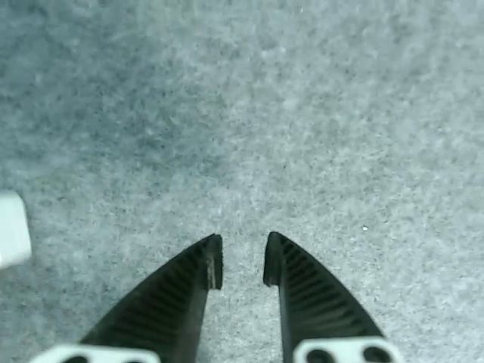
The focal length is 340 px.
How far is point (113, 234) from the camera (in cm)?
16.2
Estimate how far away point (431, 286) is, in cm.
17.6
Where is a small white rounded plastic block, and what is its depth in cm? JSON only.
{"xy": [11, 226], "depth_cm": 15.1}
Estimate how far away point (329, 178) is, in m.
0.157
